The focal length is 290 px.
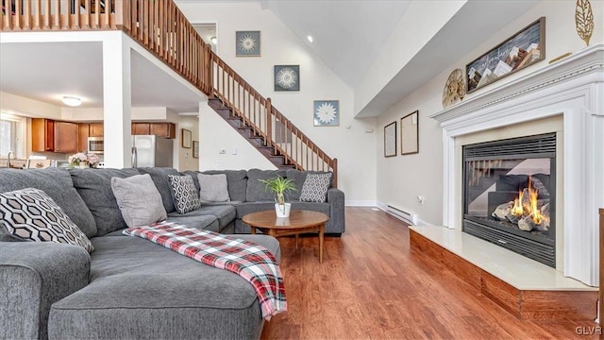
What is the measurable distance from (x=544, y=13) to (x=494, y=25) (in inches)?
14.6

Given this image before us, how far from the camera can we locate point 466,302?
1833mm

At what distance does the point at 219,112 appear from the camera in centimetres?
584

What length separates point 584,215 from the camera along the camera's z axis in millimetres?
1639

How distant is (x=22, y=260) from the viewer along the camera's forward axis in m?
0.92

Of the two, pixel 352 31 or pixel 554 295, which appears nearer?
pixel 554 295

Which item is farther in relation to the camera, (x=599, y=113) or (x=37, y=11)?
(x=37, y=11)

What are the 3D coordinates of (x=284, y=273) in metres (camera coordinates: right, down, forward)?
(-0.15, 0.86, 2.38)

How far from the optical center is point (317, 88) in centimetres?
650

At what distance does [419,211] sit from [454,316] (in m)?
2.70

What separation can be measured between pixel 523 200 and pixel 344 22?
3533 mm

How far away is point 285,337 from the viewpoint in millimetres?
1485

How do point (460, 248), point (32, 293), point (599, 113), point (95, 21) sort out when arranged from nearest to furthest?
point (32, 293)
point (599, 113)
point (460, 248)
point (95, 21)

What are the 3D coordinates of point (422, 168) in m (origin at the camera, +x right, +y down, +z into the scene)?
(1.75, -0.02, 4.14)

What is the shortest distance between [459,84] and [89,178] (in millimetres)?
3581

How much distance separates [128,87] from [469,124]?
3.48m

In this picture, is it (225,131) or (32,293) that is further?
(225,131)

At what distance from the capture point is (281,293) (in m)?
1.19

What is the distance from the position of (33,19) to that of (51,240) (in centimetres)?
306

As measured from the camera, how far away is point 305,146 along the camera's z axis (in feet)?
20.3

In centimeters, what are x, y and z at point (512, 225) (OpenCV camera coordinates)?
(174, 46, 236)

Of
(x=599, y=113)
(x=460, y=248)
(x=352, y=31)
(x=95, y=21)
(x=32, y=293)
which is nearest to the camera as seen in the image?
(x=32, y=293)

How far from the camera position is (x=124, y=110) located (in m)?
2.97
